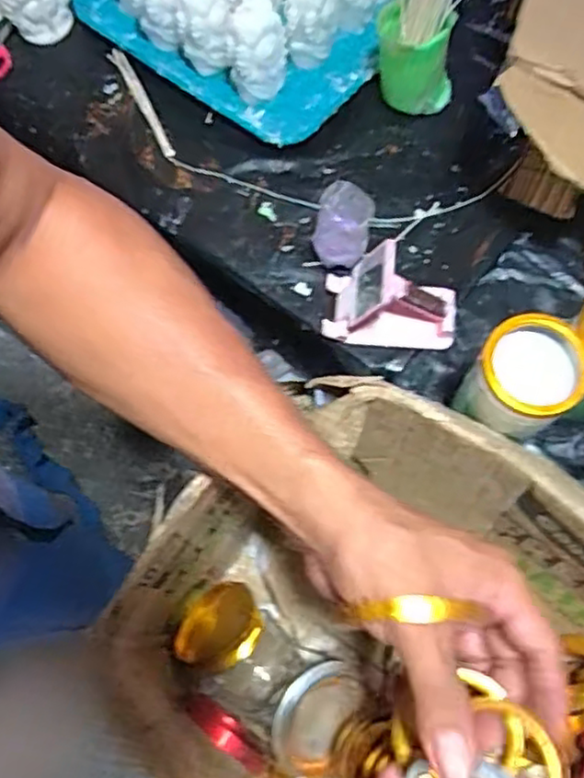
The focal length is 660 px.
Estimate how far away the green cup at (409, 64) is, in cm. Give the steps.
Opposite edges: (397, 1), (397, 112)
Physical size ≈ 11.7 cm
Apparent size = 112 − 1 = 111 px
Distance from the camera = focal length × physical size / apparent size = 660 × 11.7 / 111 = 69.6 cm
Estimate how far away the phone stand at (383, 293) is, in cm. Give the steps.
Opposite edges: (321, 323), (455, 323)
Physical size ≈ 12.5 cm
Apparent size = 455 − 321 = 134 px
Distance from the camera = focal length × physical size / apparent size = 660 × 12.5 / 134 = 61.6 cm
